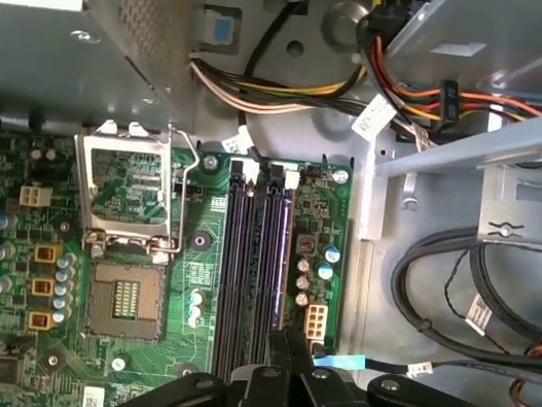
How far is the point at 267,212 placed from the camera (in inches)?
8.61

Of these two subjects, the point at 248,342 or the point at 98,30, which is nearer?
the point at 98,30

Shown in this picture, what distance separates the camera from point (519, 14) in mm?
141

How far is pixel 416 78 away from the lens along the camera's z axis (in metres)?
0.209

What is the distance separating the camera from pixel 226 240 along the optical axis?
0.218 m

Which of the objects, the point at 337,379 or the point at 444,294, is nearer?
the point at 337,379

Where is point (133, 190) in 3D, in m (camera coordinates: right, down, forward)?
(-0.076, -0.007, 0.221)

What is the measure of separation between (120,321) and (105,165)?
8.6 centimetres

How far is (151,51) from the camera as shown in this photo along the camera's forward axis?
133mm

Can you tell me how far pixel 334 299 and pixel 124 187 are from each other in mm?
132

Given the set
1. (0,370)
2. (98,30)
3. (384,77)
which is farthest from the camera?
(0,370)

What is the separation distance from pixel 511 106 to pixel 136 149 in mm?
194

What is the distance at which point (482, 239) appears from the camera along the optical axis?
0.185 m

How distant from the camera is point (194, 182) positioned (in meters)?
0.222

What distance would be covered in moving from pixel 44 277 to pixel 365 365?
0.181 meters

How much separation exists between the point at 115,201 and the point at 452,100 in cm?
18.2

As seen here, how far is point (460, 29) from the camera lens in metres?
0.155

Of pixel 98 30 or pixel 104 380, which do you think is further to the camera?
pixel 104 380

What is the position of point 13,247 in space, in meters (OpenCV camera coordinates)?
(-0.141, 0.024, 0.216)

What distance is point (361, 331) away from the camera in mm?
243

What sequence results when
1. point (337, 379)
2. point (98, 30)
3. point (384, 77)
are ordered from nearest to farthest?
point (98, 30) → point (337, 379) → point (384, 77)

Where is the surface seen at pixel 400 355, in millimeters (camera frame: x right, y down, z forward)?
(79, 92, 244)

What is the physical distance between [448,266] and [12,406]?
0.868ft
